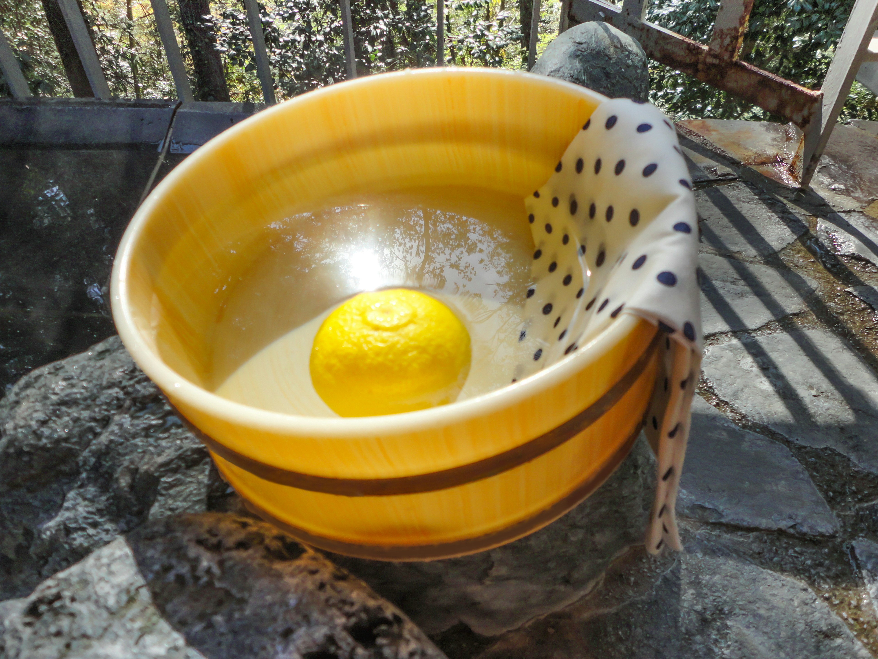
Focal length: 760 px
- I need the width of the yellow yuzu fruit. Answer in cm. Digits only.
= 7.1
- From this vantage point, how far off is the yellow yuzu fruit? Answer in cm. Digits only.
= 32.2
